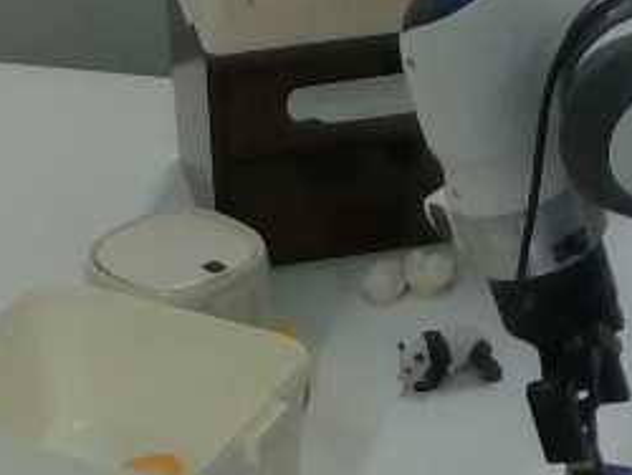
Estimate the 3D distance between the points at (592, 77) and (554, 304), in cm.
19.0
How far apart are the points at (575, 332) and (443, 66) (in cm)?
19.7
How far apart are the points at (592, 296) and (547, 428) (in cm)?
8.6
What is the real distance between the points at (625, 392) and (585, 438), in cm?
10.5
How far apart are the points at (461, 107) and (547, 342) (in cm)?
17.3
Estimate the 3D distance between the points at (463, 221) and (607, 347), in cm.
17.0
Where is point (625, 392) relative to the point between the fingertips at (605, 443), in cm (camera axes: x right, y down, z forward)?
1.9, -3.5, 2.1
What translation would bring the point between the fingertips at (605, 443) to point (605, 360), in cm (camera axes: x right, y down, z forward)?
0.2, -5.7, 0.9
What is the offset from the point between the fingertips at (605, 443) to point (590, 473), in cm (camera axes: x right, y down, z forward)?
-2.3, 1.9, -5.3
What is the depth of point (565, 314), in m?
0.946
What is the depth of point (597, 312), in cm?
95.1
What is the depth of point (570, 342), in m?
0.957
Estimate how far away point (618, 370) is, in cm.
105.8
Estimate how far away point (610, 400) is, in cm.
107.8
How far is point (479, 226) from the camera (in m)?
0.916
